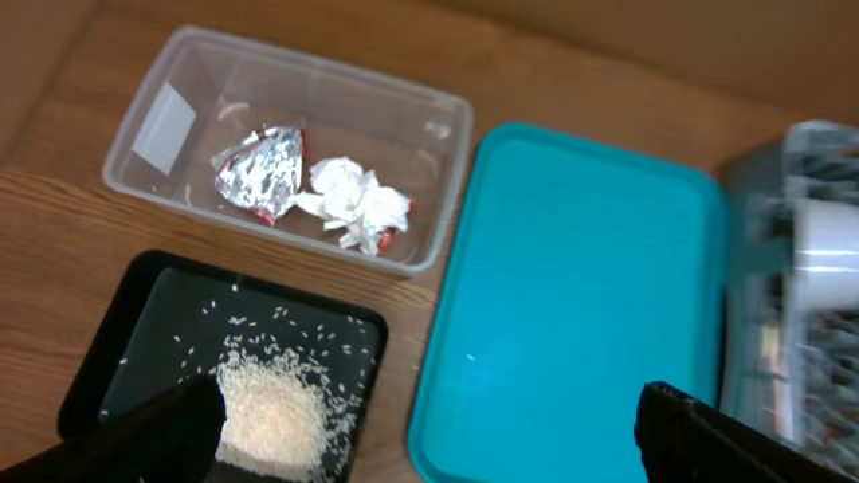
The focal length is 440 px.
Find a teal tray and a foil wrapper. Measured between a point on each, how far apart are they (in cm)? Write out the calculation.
Teal tray: at (580, 303), depth ~ 49.0 cm
Foil wrapper: at (258, 180), depth ~ 47.2 cm
Difference in the image plane ~ 38.1 cm
Depth difference = 49.0 - 47.2 = 1.8 cm
Straight-line distance = sqrt(difference in the image plane**2 + depth difference**2) = sqrt(38.1**2 + 1.8**2) = 38.1 cm
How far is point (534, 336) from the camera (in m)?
0.48
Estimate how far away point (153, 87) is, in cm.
42.5
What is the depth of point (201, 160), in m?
0.51
